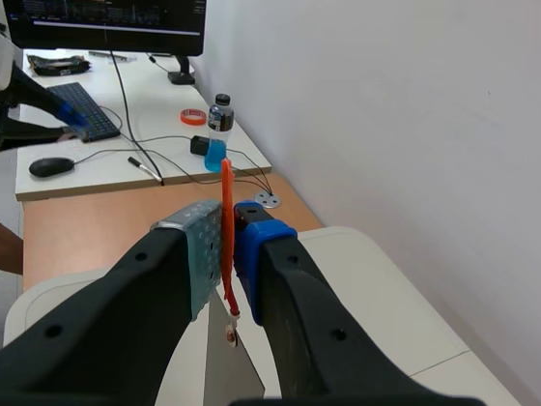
[request] Which object has the greater depth, the spot at (97, 65) or the spot at (199, 127)? Answer in a sentence.
[reply] The spot at (97, 65) lies farther out.
[request] quick q: the spot at (224, 87) farther from cam than the spot at (115, 45)?
[reply] Yes
[request] From the camera, how far is the spot at (465, 171)? Tell me briefly.
[reply] Roughly 2.1 ft.
[request] What's the distance from my viewpoint to the spot at (498, 137)? Answer in a sentence.
[reply] The depth is 1.9 ft.
[request] Estimate the distance between the camera and the spot at (64, 89). Answer in a sentence.
[reply] It's roughly 4.3 ft from the lens.
[request] Tell me how far it is between the spot at (115, 45) and the spot at (97, 65). Tell me briefly.
[reply] Close to 1.2 ft.
